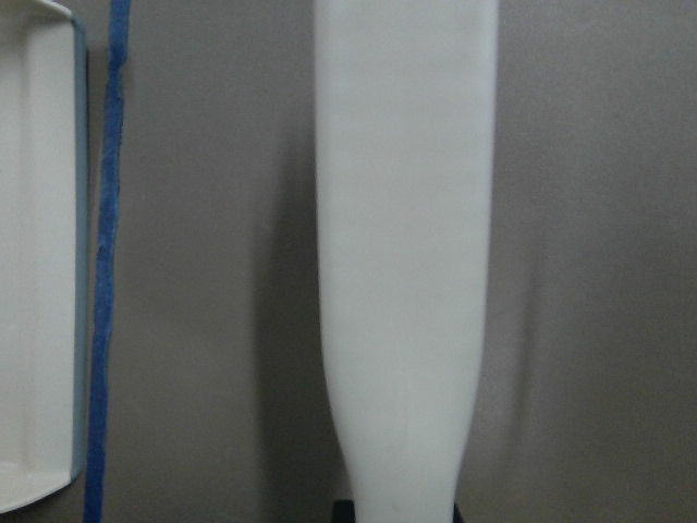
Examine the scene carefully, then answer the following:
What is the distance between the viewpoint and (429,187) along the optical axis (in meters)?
0.104

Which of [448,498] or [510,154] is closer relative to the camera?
[448,498]

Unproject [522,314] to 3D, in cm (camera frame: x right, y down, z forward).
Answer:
(8.0, 2.5, 23.5)

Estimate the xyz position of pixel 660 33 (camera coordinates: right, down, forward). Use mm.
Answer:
(139, -101, 224)

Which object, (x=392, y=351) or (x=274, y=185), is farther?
(x=274, y=185)

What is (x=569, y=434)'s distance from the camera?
237mm

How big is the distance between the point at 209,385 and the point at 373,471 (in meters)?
0.156

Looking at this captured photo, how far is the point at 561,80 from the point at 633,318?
0.114 m

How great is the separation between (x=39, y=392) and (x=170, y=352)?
70 mm

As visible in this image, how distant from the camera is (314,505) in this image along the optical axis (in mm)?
246

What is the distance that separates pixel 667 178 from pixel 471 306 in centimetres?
17.4

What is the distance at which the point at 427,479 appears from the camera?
10.9 centimetres

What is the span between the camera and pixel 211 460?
0.249 metres

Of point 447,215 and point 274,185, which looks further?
point 274,185

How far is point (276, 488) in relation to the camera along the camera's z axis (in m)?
0.247

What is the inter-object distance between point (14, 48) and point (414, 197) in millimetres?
241

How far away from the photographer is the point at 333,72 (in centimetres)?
10.2

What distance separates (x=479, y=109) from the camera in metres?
0.104

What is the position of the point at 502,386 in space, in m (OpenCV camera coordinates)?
(0.072, 0.060, 0.237)

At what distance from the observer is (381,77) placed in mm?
101

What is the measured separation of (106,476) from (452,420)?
0.710ft
